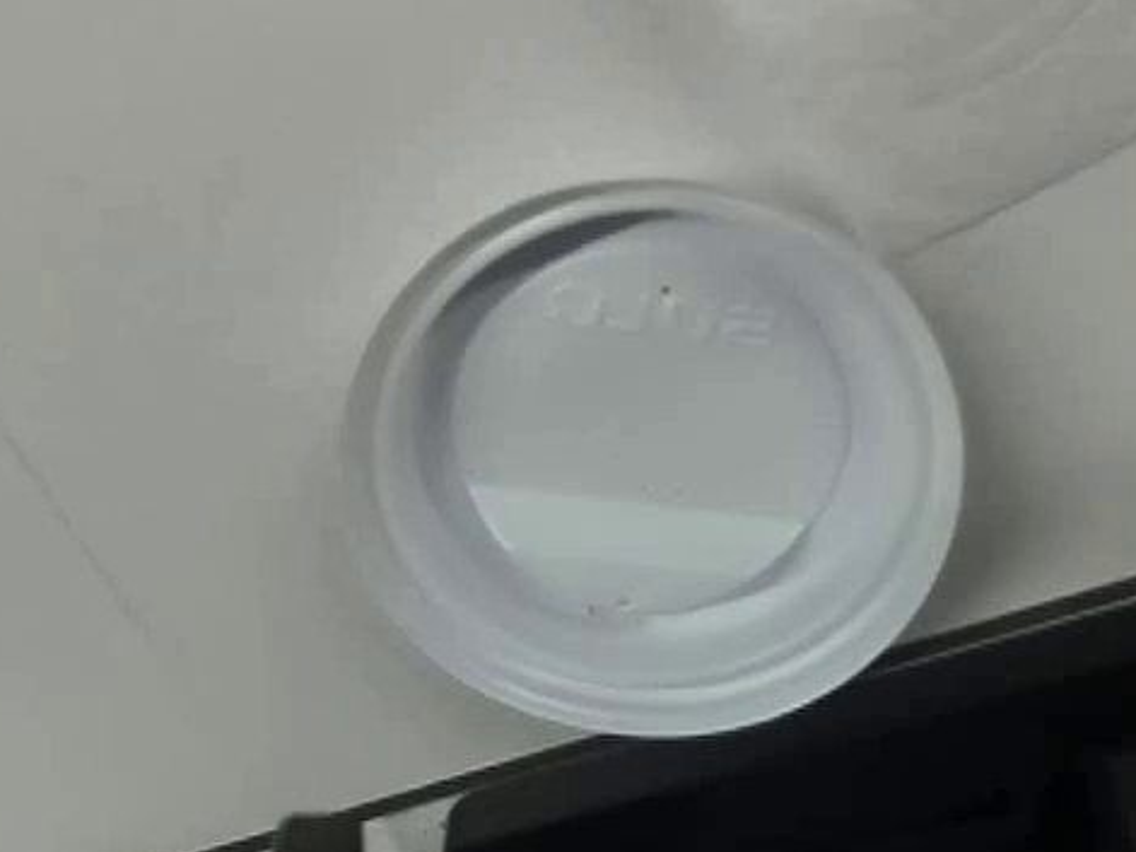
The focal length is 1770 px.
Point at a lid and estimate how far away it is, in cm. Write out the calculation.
Location: (650, 457)
Edges: (350, 459), (963, 459)
Size in the image = 963 - 350 = 613 px
Real size ≈ 9.1 cm
Depth = focal length · real size / size in the image = 1770 · 9.1 / 613 = 26.3 cm
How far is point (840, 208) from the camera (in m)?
0.25
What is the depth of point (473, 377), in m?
0.27
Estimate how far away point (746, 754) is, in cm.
29.0
